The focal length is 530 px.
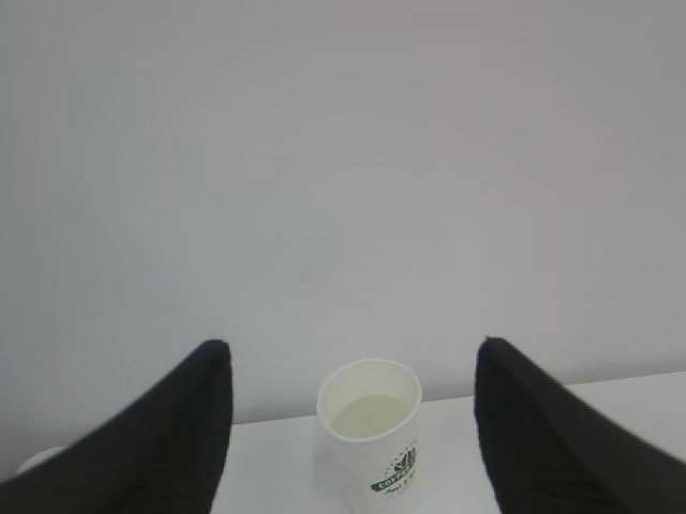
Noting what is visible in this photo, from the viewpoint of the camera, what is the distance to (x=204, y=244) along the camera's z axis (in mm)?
495

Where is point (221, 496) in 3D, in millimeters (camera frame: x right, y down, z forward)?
(-112, 237, 491)

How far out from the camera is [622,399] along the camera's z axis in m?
0.54

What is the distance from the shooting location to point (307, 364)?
1.875ft

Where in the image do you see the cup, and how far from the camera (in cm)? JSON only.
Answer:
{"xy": [371, 438], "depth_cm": 37.4}

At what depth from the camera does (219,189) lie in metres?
0.47

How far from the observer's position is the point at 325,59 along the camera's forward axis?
417mm

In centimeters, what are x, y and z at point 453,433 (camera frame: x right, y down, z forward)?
(11.0, 19.2, 52.5)

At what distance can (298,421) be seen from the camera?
0.57m

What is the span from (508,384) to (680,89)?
44.3cm

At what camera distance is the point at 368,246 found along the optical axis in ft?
1.64

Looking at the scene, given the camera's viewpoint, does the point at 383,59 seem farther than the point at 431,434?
No

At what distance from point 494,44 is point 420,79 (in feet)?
0.20

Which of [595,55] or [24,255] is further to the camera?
[24,255]

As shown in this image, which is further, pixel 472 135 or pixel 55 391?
pixel 55 391

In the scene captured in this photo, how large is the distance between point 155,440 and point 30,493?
1.8 centimetres

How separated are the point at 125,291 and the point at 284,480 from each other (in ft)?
0.78

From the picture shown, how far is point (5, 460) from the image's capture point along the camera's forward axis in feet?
2.05
